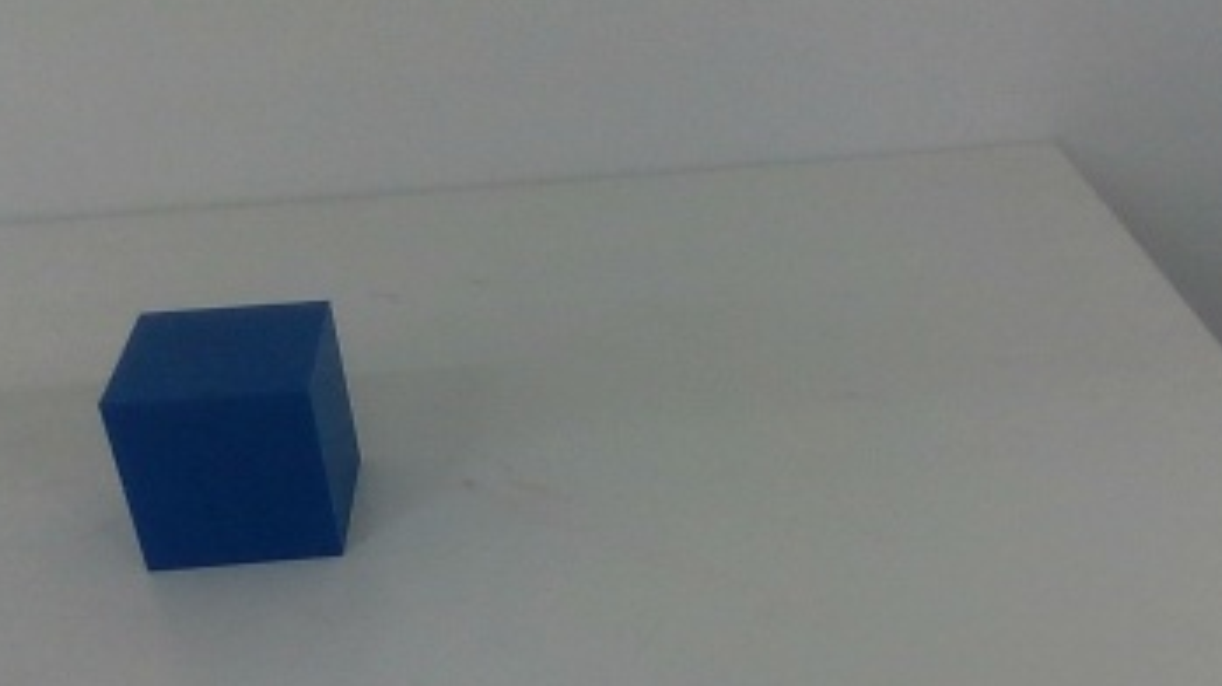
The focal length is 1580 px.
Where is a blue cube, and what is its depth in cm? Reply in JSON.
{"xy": [232, 435], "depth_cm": 39.1}
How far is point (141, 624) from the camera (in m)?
0.40
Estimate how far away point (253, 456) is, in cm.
39.5
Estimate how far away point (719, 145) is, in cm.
63.0
